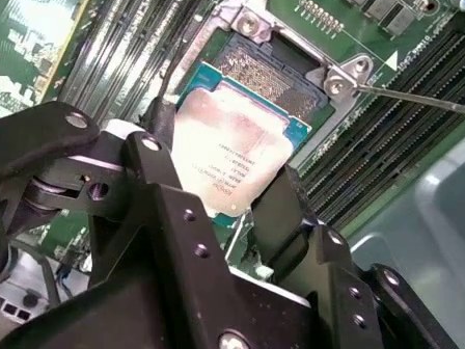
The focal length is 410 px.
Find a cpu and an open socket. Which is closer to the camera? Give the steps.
Cpu: at (244, 136), depth ≈ 14.7 cm
Open socket: at (266, 69), depth ≈ 17.7 cm
Comparison: 14.7 < 17.7
Answer: cpu
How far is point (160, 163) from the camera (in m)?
0.107
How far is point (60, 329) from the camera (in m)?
0.060
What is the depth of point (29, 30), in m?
0.179
